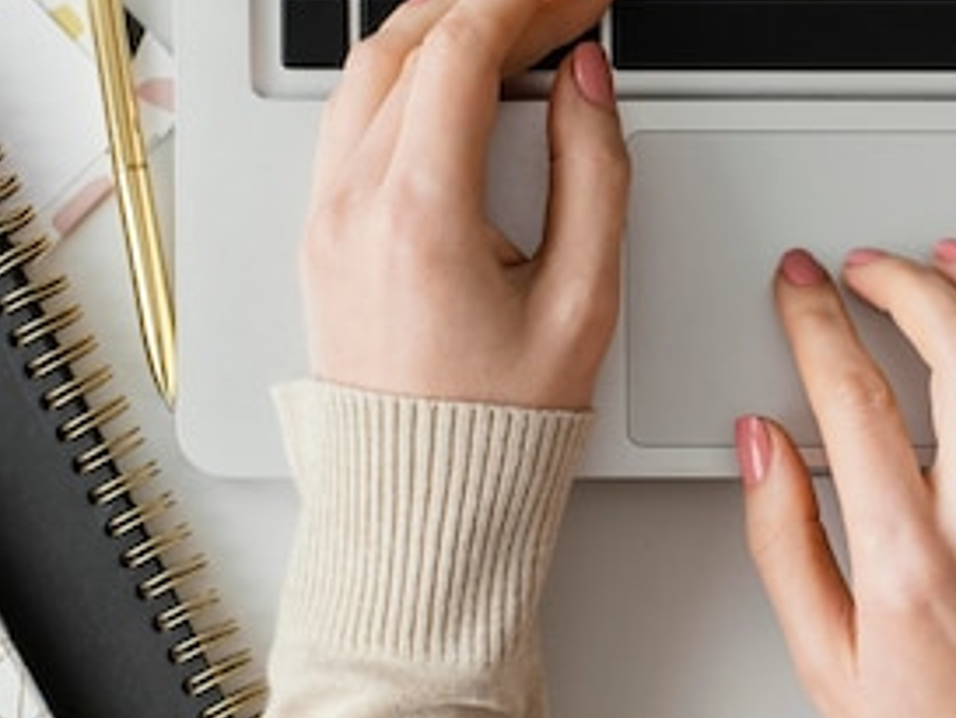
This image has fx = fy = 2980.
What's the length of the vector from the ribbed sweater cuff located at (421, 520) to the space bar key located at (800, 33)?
15.2 centimeters
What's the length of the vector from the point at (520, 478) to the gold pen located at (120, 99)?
14.5 centimeters
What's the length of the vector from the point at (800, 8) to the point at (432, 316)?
11.9 centimeters
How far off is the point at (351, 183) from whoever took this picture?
72.5 centimeters
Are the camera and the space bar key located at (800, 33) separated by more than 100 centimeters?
no
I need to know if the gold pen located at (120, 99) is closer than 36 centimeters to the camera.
no
